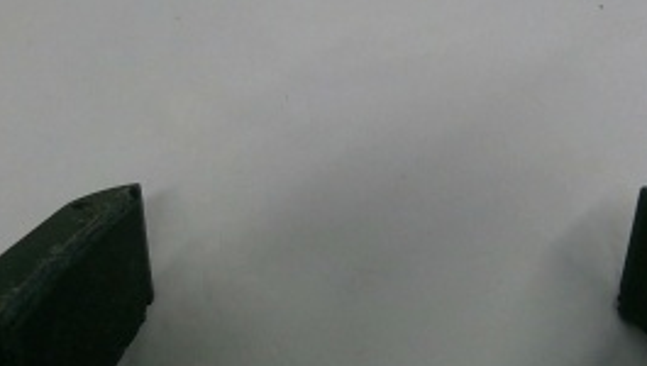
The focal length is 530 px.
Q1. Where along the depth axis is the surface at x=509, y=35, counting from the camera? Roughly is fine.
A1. 126 millimeters

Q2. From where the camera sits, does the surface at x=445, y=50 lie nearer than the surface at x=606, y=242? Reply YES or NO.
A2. NO

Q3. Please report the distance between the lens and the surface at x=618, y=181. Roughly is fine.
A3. 108 millimeters

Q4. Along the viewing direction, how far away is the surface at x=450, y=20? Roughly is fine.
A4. 129 millimeters

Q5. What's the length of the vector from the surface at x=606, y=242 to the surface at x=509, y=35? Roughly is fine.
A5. 54 millimeters

